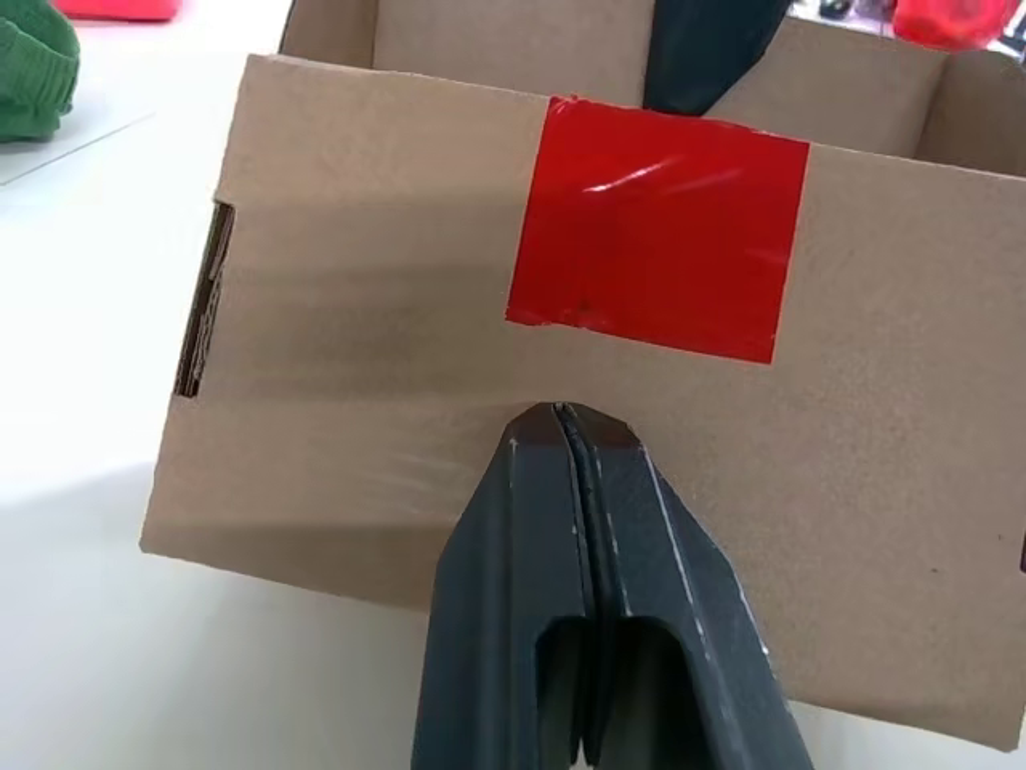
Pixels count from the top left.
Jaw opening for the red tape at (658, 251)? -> 4.2 cm
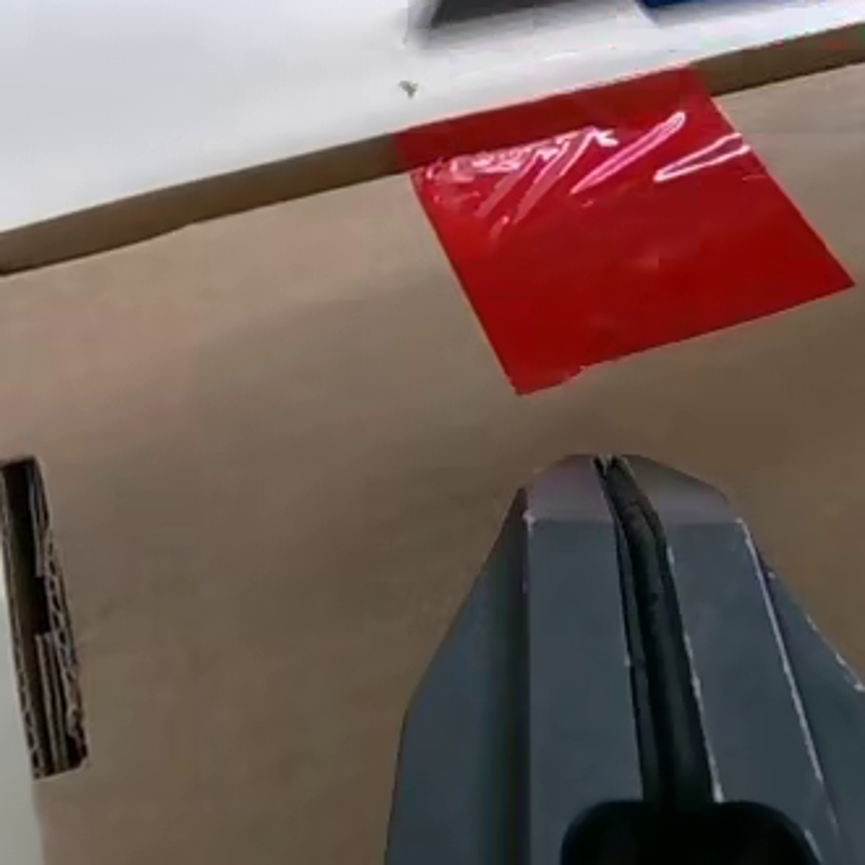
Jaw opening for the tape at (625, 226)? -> 4.7 cm
